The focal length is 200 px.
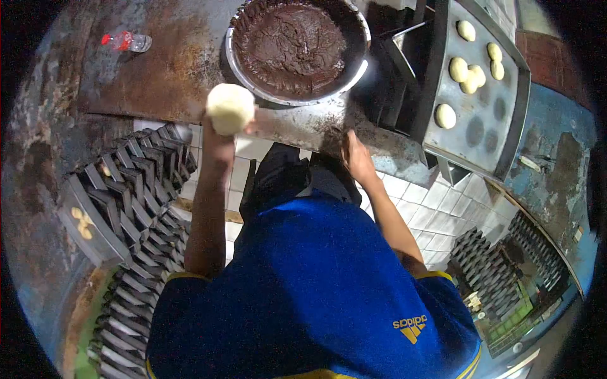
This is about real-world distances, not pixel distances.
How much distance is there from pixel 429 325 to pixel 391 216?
0.964ft

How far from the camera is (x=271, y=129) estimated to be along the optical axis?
1.910 feet

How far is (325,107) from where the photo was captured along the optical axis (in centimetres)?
56.4

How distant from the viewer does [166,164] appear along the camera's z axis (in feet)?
3.193

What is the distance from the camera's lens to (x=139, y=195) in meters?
0.716

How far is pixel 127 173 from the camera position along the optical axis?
0.671 meters

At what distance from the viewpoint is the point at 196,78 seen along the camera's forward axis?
1.548 ft

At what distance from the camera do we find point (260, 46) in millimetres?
406

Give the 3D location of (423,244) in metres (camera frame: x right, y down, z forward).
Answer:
(1.510, 0.660, 2.082)

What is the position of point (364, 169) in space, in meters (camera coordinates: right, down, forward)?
(0.151, -0.056, 0.469)

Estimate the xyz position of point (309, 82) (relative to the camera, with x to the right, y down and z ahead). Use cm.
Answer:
(1.7, -30.6, 48.7)

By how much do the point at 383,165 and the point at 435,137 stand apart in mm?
309

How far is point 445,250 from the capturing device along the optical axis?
2.223 metres

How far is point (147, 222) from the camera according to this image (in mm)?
770
